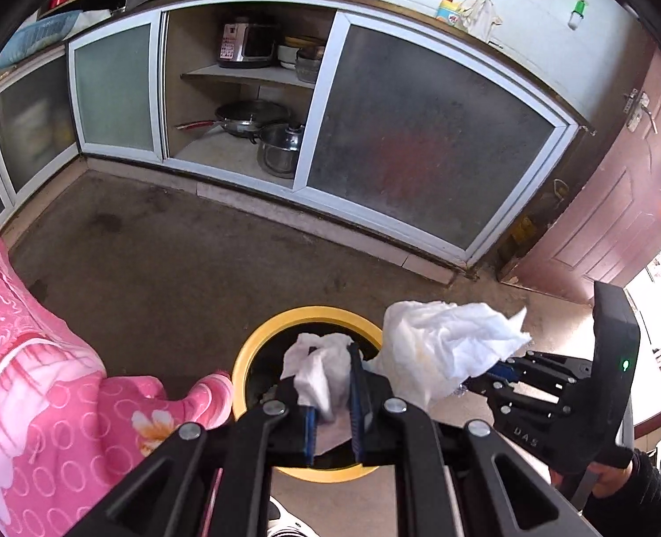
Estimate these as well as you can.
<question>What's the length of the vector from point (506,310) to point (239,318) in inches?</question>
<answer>Around 39.5 inches</answer>
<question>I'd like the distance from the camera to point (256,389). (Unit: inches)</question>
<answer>Around 15.0 inches</answer>
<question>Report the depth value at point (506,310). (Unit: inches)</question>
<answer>Around 37.3 inches</answer>
